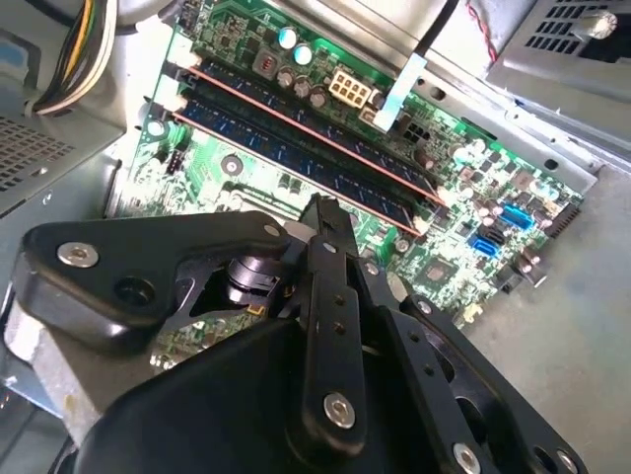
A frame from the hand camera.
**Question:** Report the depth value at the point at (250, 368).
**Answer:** Around 0.071 m

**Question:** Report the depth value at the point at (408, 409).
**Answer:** Around 0.073 m

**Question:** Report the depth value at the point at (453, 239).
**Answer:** Around 0.244 m

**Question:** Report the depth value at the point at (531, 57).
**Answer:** Around 0.173 m

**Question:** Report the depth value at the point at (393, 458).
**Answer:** Around 0.066 m

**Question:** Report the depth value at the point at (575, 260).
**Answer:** Around 0.224 m

